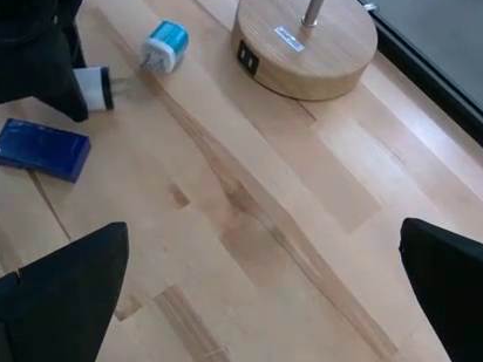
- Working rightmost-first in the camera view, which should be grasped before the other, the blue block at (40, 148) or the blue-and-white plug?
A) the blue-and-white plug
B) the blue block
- A) the blue-and-white plug
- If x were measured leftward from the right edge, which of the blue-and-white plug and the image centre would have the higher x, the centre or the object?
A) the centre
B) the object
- B) the object
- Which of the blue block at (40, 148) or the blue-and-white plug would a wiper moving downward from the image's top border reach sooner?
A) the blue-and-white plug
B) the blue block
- A) the blue-and-white plug
